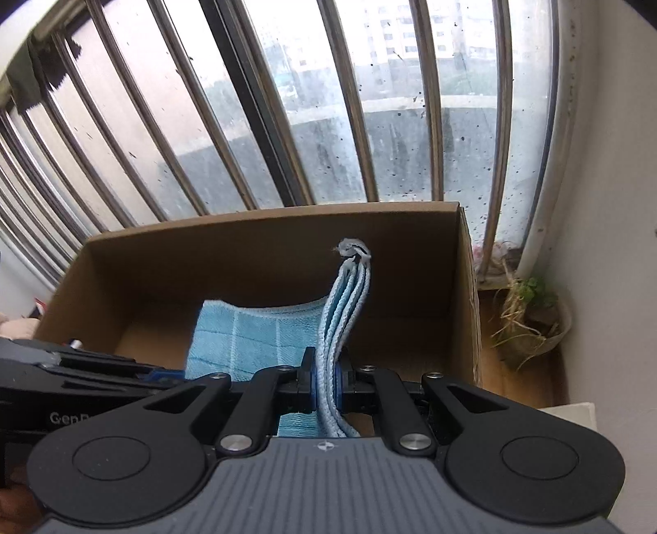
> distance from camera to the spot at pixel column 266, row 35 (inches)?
12.6 inches, roughly.
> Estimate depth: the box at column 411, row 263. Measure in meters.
The camera is 0.192 meters from the box at column 411, row 263.
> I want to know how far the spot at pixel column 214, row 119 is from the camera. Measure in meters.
0.428 meters or so.
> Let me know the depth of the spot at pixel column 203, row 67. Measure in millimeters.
Roughly 377 millimeters from the viewpoint.
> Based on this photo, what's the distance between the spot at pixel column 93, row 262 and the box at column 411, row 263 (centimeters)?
About 31.9 centimeters.
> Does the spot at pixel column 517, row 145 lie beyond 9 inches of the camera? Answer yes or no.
yes
